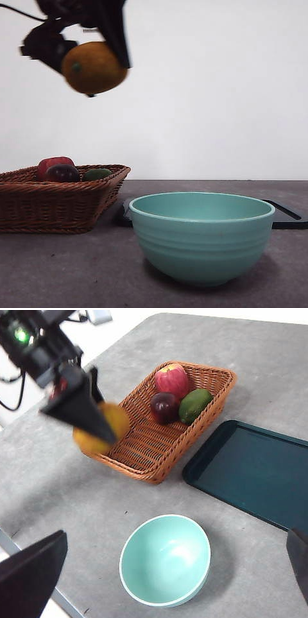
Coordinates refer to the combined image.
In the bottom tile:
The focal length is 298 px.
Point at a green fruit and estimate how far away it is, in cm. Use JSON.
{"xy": [194, 406], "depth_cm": 54.9}
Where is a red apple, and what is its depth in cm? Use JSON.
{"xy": [171, 379], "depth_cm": 59.6}
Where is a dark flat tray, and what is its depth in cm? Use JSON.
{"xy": [279, 480], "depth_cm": 46.8}
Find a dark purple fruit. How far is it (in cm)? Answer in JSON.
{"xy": [163, 407], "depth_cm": 56.7}
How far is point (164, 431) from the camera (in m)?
0.599
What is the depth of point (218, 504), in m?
0.473
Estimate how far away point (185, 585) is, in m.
0.398
